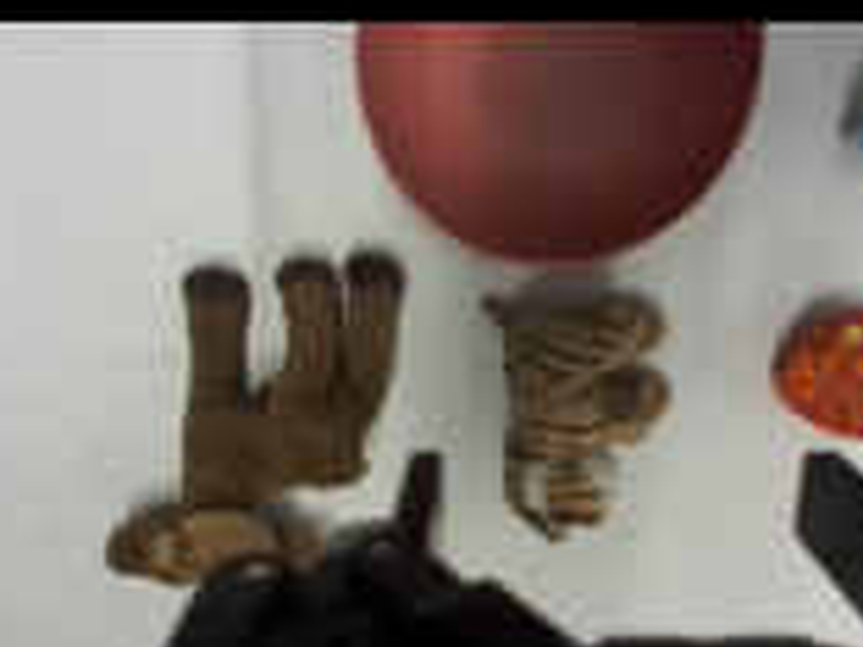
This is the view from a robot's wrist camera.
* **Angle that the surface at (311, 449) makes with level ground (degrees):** 3
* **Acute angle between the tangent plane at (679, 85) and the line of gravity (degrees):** 39
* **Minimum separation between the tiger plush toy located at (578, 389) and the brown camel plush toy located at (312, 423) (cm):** 5.0
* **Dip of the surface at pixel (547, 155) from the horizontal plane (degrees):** 8
